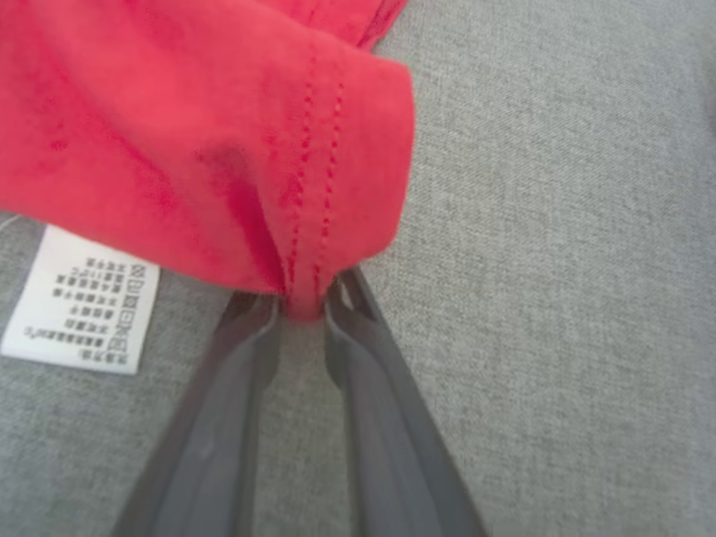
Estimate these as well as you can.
(1) How wide does the label measure?
Solution: 2.7 cm
(2) The label is how far from the camera?
Solution: 9.3 cm
